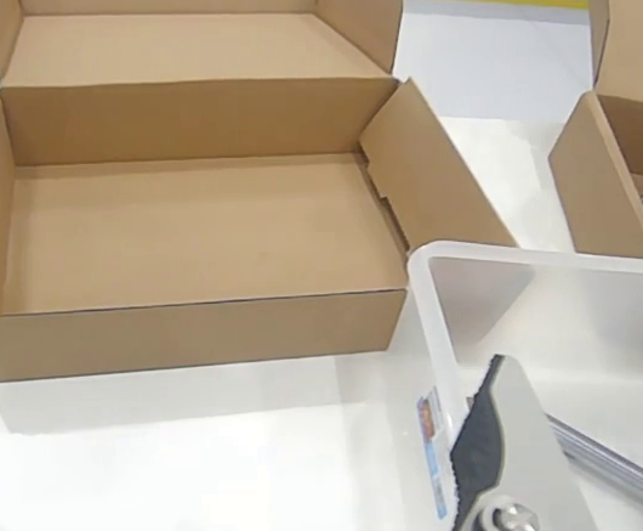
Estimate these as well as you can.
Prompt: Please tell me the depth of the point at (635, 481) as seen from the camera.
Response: About 14.2 inches.

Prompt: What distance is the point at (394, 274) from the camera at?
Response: About 17.3 inches.

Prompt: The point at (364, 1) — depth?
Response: About 21.6 inches.

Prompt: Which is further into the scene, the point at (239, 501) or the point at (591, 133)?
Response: The point at (591, 133).

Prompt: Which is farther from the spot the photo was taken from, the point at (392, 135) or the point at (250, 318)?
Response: The point at (392, 135).

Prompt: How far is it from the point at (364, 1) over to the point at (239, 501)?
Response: About 17.2 inches.

